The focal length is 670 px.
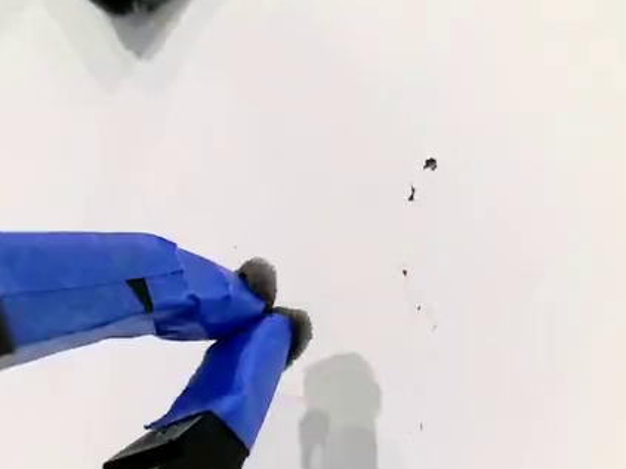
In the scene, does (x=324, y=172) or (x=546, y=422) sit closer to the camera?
(x=546, y=422)

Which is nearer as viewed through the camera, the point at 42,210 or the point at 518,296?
the point at 518,296

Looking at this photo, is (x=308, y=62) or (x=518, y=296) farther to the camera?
(x=308, y=62)

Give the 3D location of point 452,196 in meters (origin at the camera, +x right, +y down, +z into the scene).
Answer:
(0.033, -0.009, 0.158)

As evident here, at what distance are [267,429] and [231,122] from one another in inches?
3.94

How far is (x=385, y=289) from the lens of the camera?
0.16m

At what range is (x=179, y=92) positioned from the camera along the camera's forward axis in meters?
0.24

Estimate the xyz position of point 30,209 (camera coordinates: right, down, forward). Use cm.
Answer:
(-11.6, -1.0, 28.0)

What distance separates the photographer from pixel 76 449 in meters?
0.21

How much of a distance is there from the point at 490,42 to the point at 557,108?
28mm

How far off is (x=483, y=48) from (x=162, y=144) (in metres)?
0.12

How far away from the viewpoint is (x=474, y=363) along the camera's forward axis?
0.460ft

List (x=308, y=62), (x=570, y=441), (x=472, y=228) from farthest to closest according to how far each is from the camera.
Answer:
1. (x=308, y=62)
2. (x=472, y=228)
3. (x=570, y=441)

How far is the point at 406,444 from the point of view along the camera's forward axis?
0.14m

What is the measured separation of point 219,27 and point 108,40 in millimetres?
70

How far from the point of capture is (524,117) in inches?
6.05

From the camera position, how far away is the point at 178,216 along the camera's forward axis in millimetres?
218

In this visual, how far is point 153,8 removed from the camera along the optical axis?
27.3 centimetres

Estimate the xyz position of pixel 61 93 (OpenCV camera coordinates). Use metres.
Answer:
(-0.108, -0.061, 0.296)

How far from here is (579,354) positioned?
12.8 cm

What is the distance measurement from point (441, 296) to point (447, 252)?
0.01 metres

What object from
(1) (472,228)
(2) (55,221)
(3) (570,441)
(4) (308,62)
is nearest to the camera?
(3) (570,441)

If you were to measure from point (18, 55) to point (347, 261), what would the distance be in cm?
24.4
